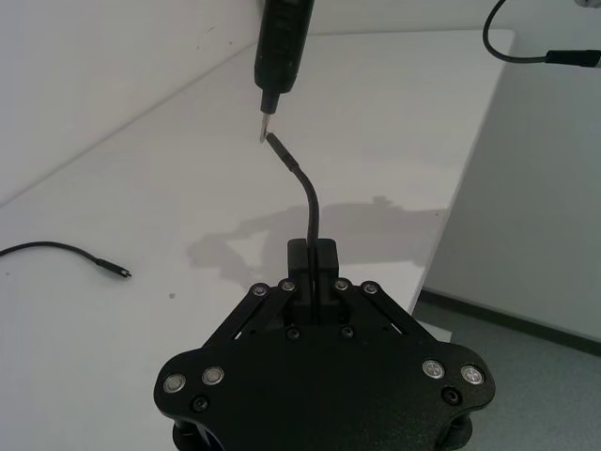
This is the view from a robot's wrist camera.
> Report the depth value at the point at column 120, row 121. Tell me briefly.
Along the camera's viewing axis, the point at column 120, row 121 is 578 millimetres out.
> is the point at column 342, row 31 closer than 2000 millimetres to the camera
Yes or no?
Yes.
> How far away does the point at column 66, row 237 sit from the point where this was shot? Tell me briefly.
From the lens, the point at column 66, row 237 is about 384 millimetres away.
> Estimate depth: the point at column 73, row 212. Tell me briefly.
From the lens, the point at column 73, row 212 is about 417 millimetres away.
